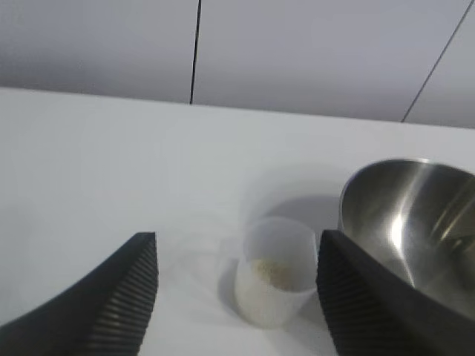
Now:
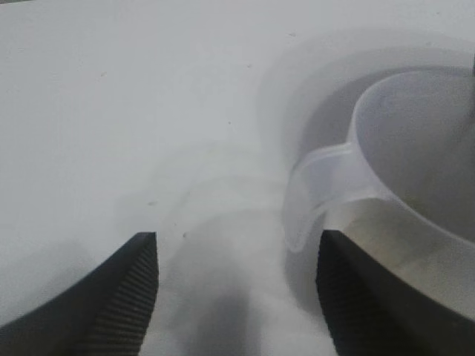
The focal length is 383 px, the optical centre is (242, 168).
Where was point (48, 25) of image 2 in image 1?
[149, 110]
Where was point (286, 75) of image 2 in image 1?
[272, 175]
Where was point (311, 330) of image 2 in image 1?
[229, 307]
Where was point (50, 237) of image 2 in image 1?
[126, 231]
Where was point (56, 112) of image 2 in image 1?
[142, 166]
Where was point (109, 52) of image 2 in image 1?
[178, 135]
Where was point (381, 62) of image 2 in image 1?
[332, 182]
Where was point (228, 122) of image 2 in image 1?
[229, 195]
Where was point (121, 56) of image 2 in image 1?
[184, 140]
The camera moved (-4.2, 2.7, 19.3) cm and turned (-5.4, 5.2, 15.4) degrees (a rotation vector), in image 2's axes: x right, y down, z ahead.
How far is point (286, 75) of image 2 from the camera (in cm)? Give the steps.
Same point in image 1: (272, 175)
Lens distortion: small
With the camera's turn undone = (272, 175) rotated by (5.4, -5.2, -15.4) degrees = (234, 136)
Disparity in y = 136 − 75 = 61 px
Pixels from centre = 136 − 168 = -32 px
Depth = (focal length × move down − pixels from centre × move ahead) / disparity = (383 × 2.7 − (-32) × 19.3) / 61 = (1034.1 − (-617.6)) / 61 = 1651.7 / 61 = 27.1 cm
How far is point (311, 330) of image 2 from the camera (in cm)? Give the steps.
Same point in image 1: (229, 307)
Lens distortion: small
With the camera's turn undone = (229, 307) rotated by (5.4, -5.2, -15.4) degrees = (227, 271)
Disparity in x = 227 − 311 = -84 px
Pixels from centre = 227 − 242 = -15 px
Depth = (focal length × move right − pixels from centre × move ahead) / disparity = (383 × (-4.2) − (-15) × 19.3) / (-84) = (-1608.6 − (-289.5)) / (-84) = -1319.1 / (-84) = 15.7 cm
